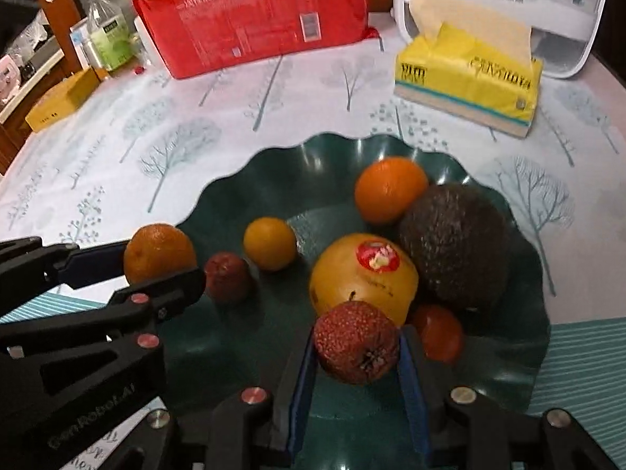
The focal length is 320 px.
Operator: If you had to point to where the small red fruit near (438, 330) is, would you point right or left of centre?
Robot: right
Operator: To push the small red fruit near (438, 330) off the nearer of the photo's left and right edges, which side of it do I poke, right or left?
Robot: left
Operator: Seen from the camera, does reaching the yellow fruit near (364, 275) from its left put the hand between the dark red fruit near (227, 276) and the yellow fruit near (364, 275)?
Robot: yes
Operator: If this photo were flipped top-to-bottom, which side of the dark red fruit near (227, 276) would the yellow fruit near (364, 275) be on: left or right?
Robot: right
